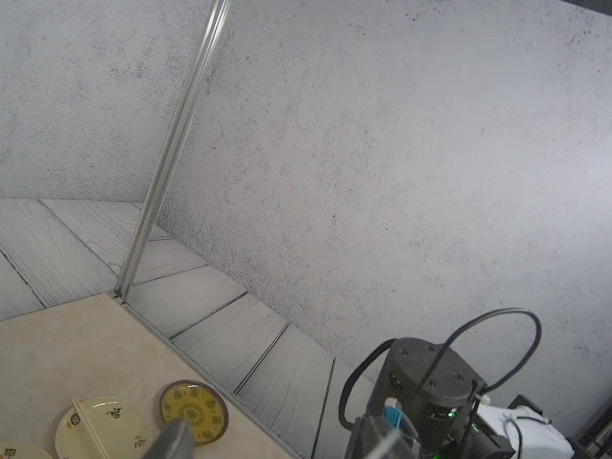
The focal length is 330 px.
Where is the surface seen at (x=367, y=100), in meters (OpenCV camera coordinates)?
(0.120, -0.241, 0.695)

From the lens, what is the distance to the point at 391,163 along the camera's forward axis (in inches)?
27.20

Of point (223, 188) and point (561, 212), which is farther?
point (223, 188)

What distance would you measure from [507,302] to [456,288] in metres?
0.084

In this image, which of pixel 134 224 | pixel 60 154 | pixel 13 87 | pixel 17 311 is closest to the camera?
pixel 13 87

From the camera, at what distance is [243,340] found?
80.1cm

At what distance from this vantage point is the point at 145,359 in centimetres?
71.7

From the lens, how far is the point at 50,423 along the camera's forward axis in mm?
487

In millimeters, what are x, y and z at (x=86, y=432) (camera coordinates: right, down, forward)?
(-369, 318, 503)

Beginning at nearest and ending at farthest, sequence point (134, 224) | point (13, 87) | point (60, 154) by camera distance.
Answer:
point (13, 87), point (60, 154), point (134, 224)

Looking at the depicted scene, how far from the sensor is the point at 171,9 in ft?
2.147

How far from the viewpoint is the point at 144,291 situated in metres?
0.861

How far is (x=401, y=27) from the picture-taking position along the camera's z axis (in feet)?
2.193

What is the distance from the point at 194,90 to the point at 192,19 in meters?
0.138

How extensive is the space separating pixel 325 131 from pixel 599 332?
58.7 cm

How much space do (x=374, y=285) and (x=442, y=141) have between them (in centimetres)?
29.3

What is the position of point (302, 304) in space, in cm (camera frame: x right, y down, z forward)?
(-1.3, 16.5, 76.9)

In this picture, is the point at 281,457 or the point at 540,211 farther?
the point at 281,457

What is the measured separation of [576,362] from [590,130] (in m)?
0.369

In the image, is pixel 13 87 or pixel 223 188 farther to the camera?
pixel 223 188

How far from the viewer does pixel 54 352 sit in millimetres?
598

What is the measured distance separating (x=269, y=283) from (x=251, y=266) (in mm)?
59

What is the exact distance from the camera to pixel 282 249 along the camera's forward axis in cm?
77.3
